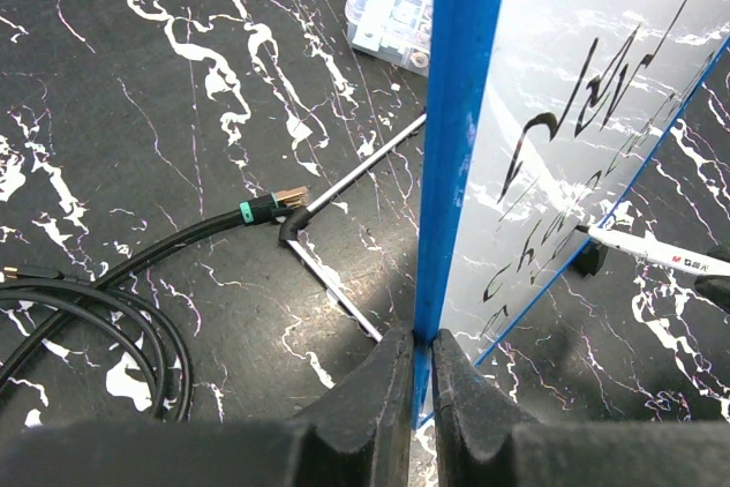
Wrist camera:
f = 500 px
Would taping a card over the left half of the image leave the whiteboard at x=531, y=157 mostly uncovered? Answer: yes
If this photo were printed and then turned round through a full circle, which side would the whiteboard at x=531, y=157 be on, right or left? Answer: right
